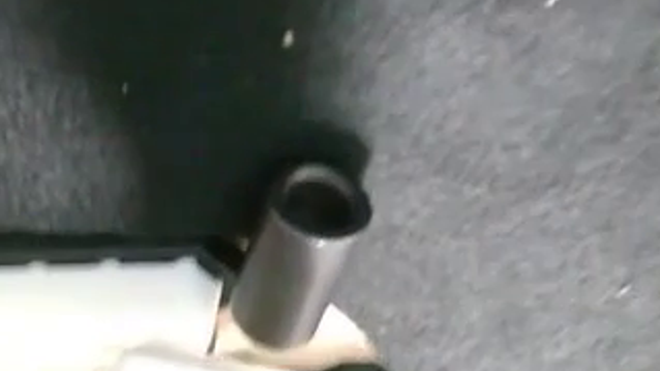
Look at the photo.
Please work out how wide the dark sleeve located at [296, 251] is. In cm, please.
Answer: Approximately 1.6 cm.
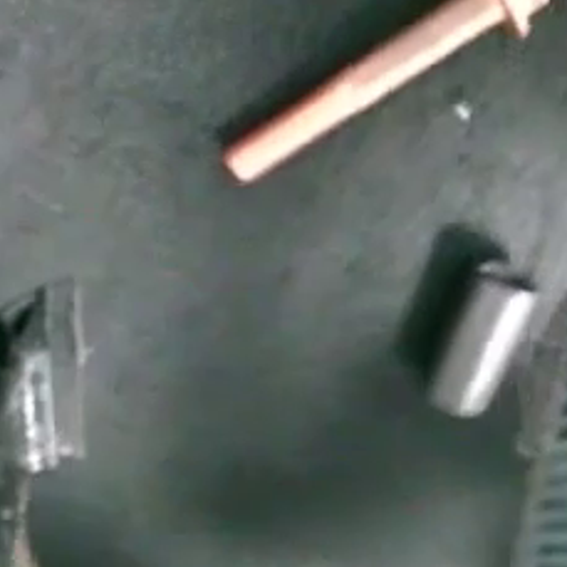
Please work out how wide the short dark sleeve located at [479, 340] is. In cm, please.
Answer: Approximately 1.7 cm.
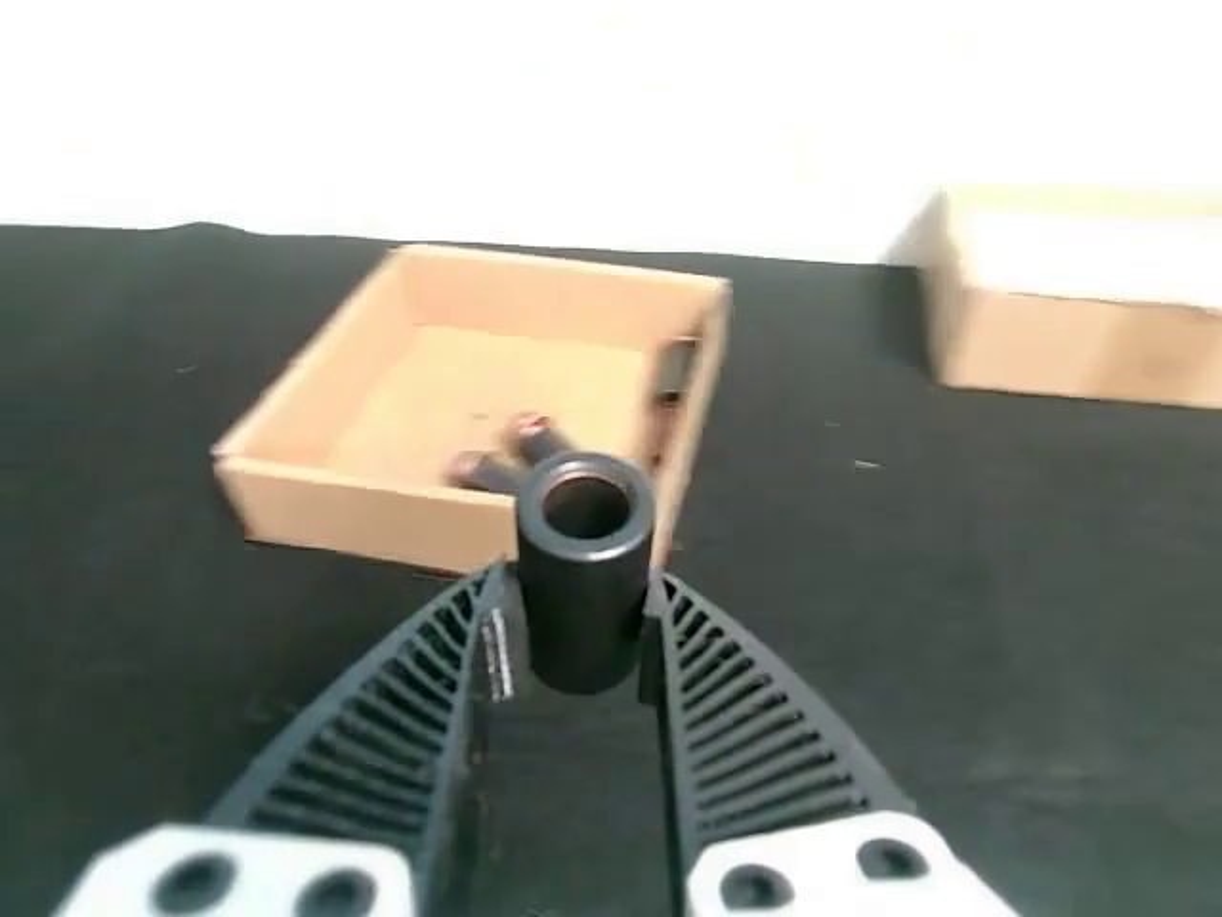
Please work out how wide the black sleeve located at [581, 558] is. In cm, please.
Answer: Approximately 1.8 cm.
